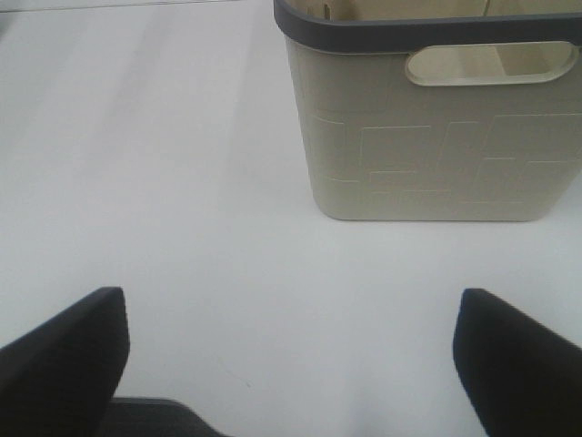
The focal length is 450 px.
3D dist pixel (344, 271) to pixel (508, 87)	17 cm
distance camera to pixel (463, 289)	31 cm
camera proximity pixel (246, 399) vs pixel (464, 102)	pixel (464, 102)
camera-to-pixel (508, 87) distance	22 cm
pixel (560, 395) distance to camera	8 cm
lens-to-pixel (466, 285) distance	32 cm
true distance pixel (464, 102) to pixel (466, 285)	14 cm
